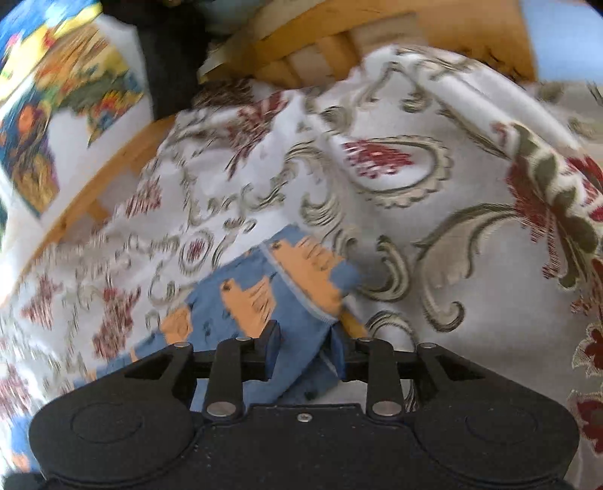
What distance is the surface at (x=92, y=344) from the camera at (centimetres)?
38.0
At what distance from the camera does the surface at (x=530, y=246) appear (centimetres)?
8.9
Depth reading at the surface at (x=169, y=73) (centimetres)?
40.3
